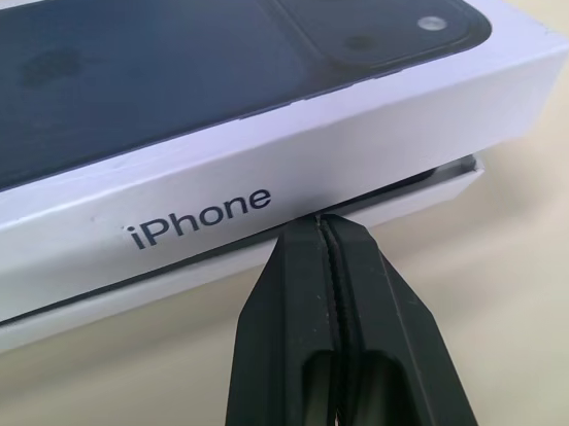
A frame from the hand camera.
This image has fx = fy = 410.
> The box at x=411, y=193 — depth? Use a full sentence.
The box at x=411, y=193 appears at a camera distance of 10.5 cm.
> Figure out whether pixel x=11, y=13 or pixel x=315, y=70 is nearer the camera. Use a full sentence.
For pixel x=315, y=70 versus pixel x=11, y=13, closer to the camera is pixel x=315, y=70.
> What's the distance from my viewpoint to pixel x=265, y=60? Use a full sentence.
Pixel x=265, y=60 sits 9.1 cm from the camera.
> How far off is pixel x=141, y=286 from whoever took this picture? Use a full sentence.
In camera coordinates, pixel x=141, y=286 has a depth of 9.6 cm.
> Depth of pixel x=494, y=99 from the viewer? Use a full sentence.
The estimated depth of pixel x=494, y=99 from the camera is 8.8 cm.
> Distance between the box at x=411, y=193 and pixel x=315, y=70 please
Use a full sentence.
Measured point to point, the box at x=411, y=193 and pixel x=315, y=70 are 4.1 cm apart.
